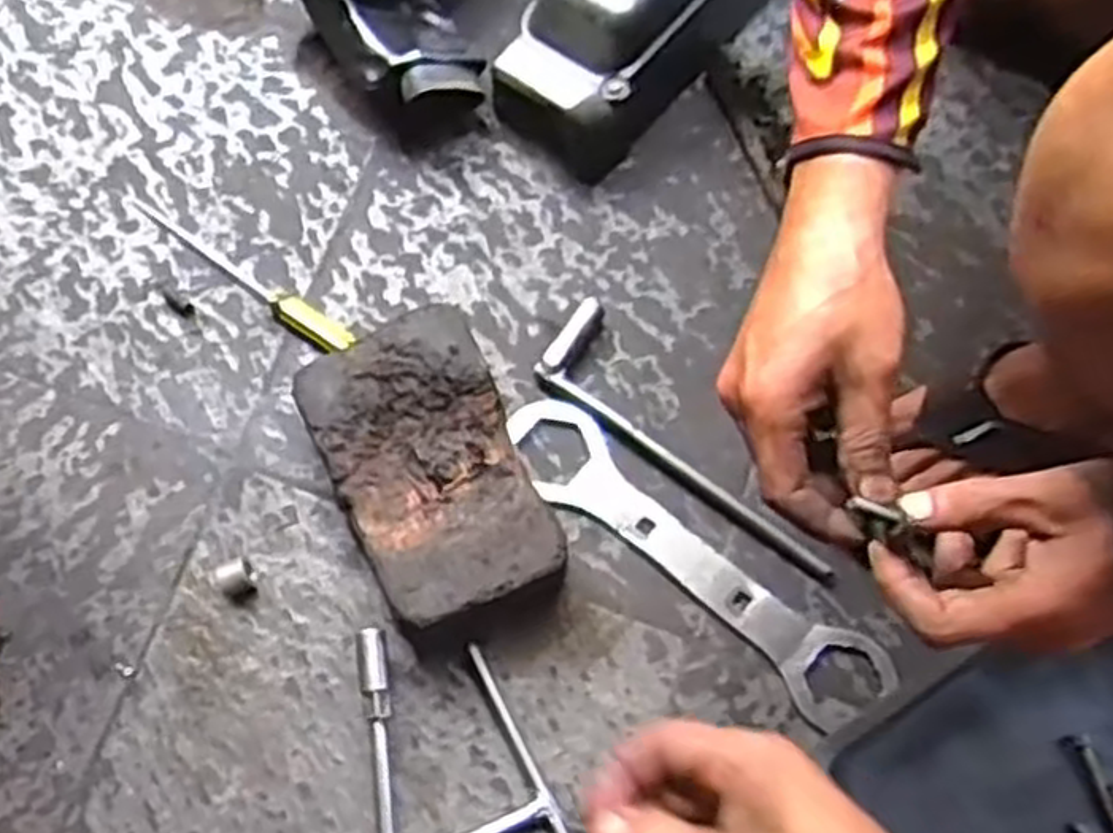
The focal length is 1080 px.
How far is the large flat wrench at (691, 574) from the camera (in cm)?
63.9
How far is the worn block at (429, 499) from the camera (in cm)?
63.6
